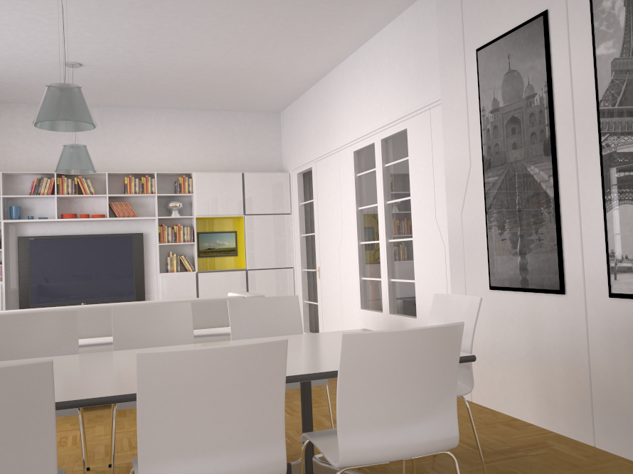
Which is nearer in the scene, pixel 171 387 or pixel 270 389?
pixel 171 387

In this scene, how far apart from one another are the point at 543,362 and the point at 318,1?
368 cm

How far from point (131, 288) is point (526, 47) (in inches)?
267

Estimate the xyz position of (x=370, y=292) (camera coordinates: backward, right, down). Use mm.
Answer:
(-7154, 609, 628)

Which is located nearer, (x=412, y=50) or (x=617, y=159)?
(x=617, y=159)

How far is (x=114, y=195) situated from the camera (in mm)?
8927

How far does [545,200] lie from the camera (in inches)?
156

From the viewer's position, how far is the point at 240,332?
4000 millimetres

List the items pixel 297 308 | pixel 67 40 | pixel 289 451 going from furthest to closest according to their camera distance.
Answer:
pixel 67 40, pixel 297 308, pixel 289 451

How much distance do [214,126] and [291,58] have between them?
279 cm

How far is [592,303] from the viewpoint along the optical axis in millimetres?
3641

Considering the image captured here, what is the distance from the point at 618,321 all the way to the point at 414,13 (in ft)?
11.8

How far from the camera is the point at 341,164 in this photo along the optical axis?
7744 millimetres

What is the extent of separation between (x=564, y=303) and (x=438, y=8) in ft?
8.75

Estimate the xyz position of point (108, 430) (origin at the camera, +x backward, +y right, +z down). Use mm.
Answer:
(-4560, -1488, 1384)

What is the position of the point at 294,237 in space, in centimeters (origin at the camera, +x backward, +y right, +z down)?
(-956, -33, 1)

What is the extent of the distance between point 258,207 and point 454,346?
7.50m

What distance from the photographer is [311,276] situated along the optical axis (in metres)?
9.59

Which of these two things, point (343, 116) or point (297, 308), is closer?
point (297, 308)

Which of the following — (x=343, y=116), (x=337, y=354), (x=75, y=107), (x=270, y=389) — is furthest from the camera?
(x=343, y=116)

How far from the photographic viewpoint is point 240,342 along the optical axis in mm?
3531

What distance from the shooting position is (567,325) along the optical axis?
3846 mm

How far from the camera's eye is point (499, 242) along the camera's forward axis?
4440 mm
